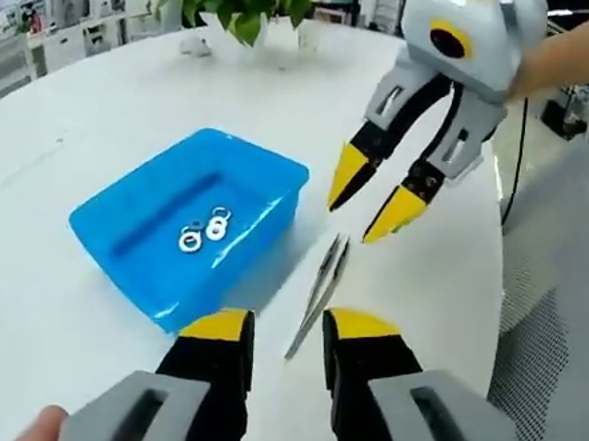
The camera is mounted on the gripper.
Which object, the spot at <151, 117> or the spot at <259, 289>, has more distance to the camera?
The spot at <151, 117>.
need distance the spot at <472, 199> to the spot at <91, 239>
About 42.0 centimeters.
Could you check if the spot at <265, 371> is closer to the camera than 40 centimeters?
Yes.
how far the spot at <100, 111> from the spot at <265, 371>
About 48.3 centimeters.
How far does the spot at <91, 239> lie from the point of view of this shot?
About 18.3 centimeters.
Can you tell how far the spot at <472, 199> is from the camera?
About 31.8 centimeters.
